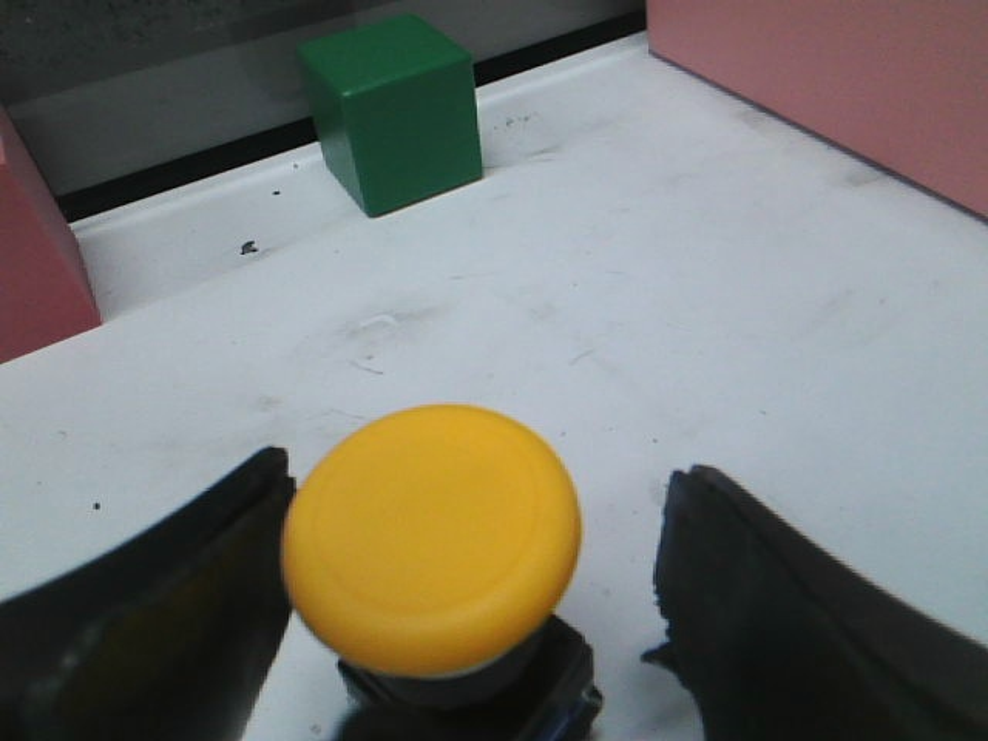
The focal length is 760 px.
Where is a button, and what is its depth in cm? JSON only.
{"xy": [433, 539], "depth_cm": 9.2}
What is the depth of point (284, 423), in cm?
21.0
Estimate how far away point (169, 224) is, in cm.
28.6
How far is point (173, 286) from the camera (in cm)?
25.9
